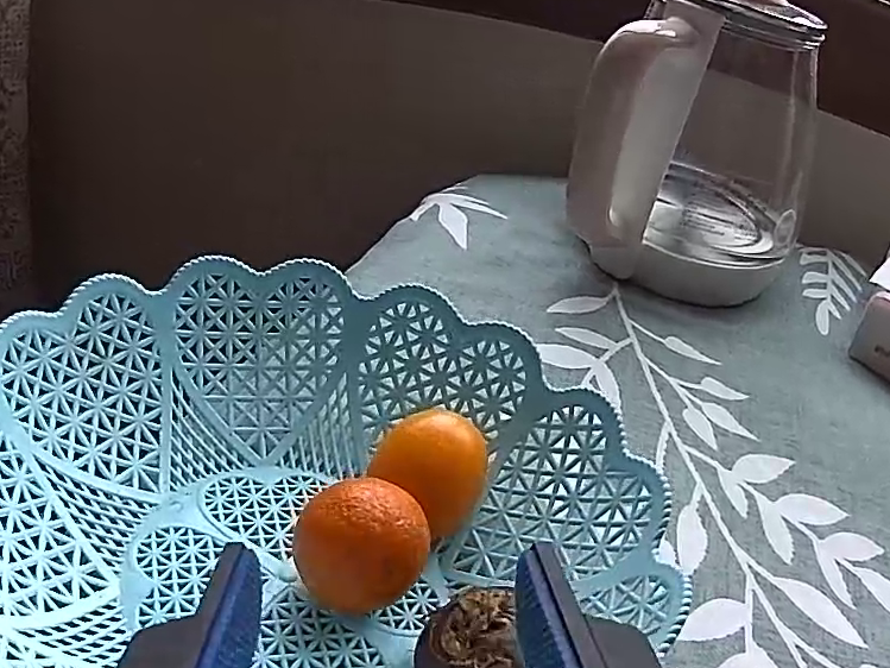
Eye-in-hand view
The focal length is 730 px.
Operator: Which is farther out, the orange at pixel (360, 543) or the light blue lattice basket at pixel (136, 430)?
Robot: The light blue lattice basket.
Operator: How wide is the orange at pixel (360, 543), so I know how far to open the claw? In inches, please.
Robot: 1.6 in
